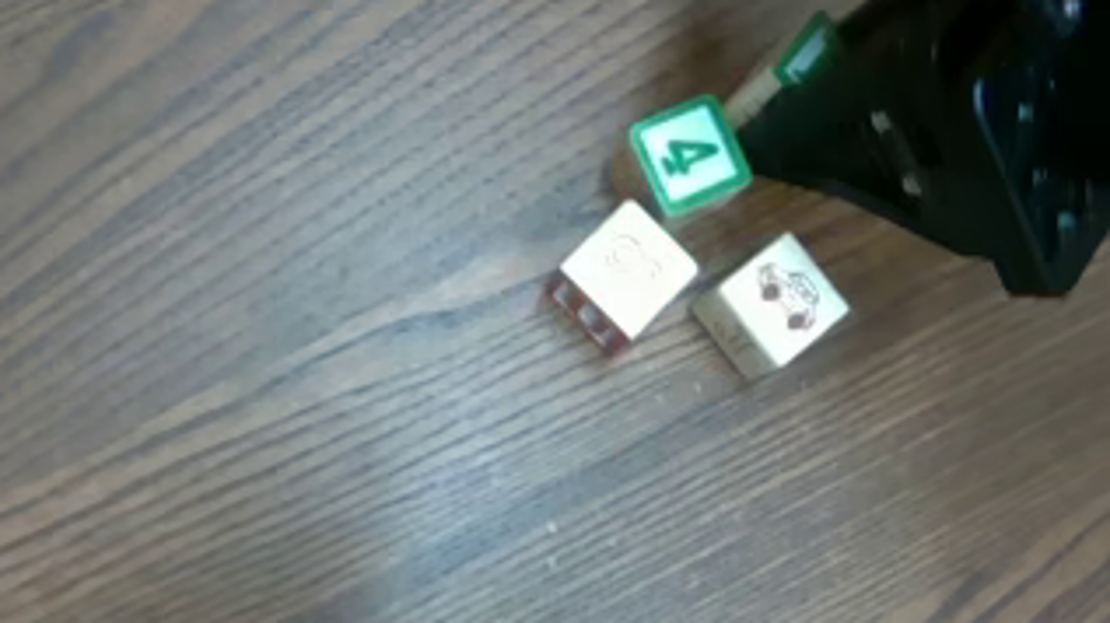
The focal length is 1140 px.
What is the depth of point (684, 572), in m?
0.359
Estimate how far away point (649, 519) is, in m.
0.359
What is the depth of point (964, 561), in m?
0.372
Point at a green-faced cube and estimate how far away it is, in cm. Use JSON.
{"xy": [691, 159], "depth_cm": 33.4}
